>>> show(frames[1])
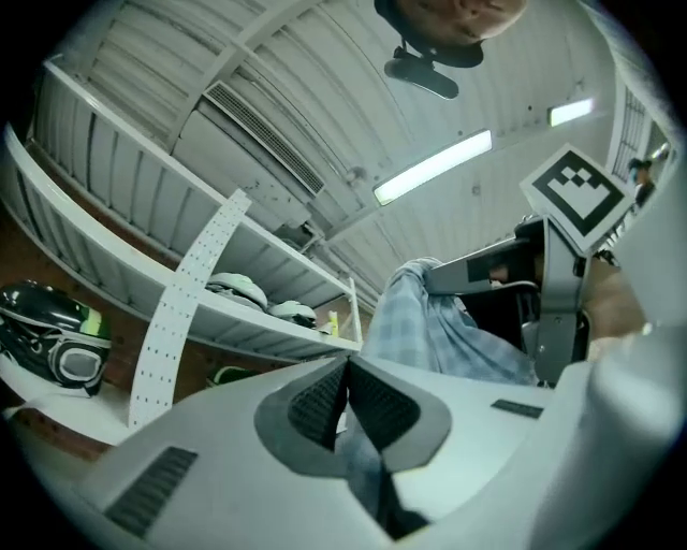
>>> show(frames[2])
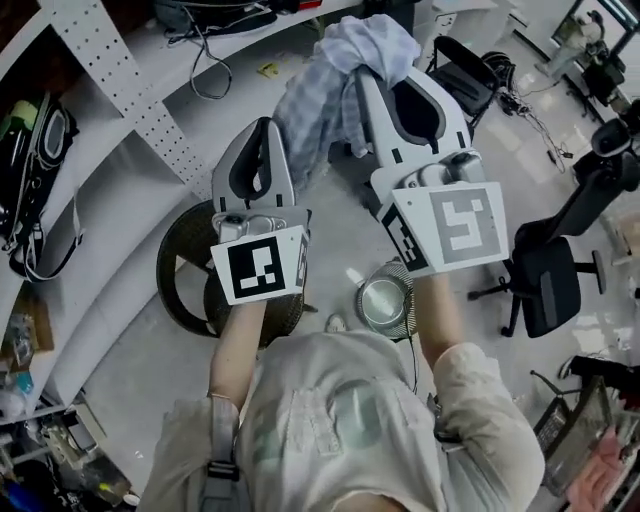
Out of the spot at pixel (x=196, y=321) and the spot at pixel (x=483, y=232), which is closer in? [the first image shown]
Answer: the spot at pixel (x=196, y=321)
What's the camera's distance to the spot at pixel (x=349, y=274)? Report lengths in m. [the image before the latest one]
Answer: 2.07 m
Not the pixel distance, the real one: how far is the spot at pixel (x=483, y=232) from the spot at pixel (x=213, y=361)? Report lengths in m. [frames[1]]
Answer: 3.64 m
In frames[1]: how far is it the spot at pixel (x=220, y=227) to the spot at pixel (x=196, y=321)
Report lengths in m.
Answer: 0.44 m
